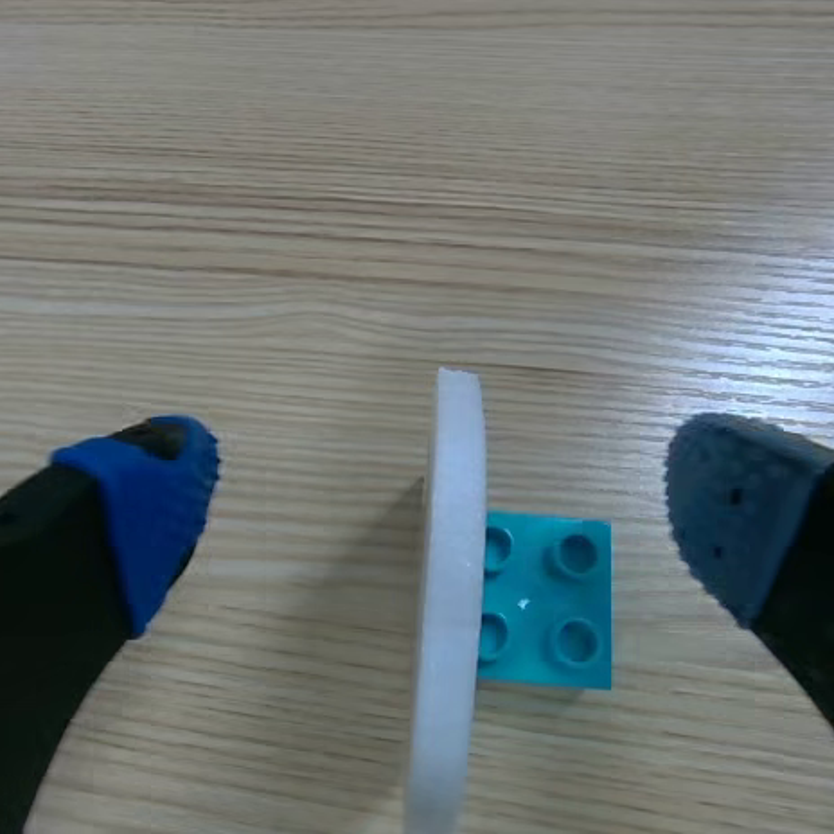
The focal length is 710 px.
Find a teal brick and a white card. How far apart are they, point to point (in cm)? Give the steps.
Teal brick: at (545, 601), depth ≈ 13.1 cm
White card: at (459, 563), depth ≈ 7.7 cm
Gap in the image plane ≈ 2.8 cm
Depth gap = 13.1 - 7.7 = 5.4 cm
Total distance = sqrt(gap in the image plane^2 + depth gap^2) = sqrt(2.8^2 + 5.4^2) = 6.1 cm
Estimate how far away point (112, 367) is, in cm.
18.2
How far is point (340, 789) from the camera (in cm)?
14.6
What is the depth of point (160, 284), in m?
0.19
